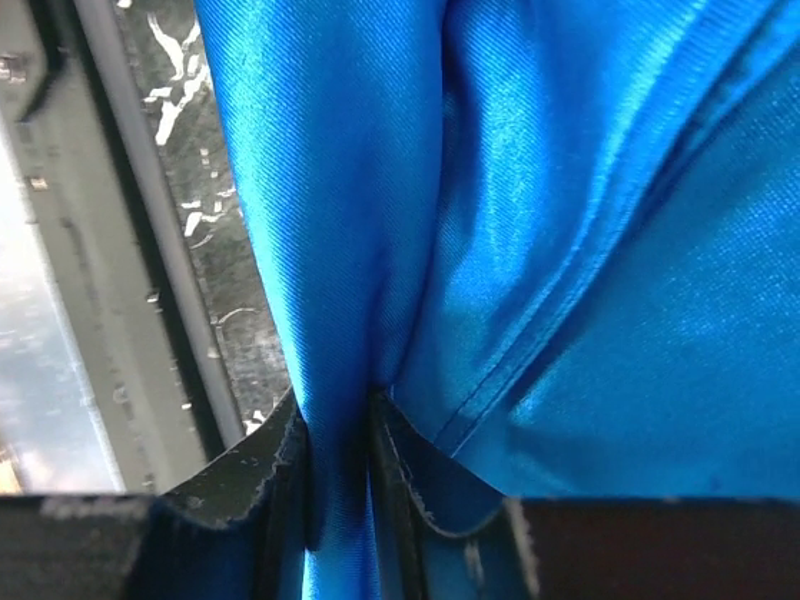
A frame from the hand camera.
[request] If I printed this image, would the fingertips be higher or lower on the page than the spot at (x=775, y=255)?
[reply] The fingertips are lower in the image.
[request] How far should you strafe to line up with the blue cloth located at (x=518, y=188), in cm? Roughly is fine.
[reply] About 3 centimetres to the right, I think.
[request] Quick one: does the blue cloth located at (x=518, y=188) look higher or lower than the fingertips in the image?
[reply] In the image, the blue cloth located at (x=518, y=188) appears higher than the fingertips.
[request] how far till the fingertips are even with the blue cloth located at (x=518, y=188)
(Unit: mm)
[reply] 7 millimetres ahead.
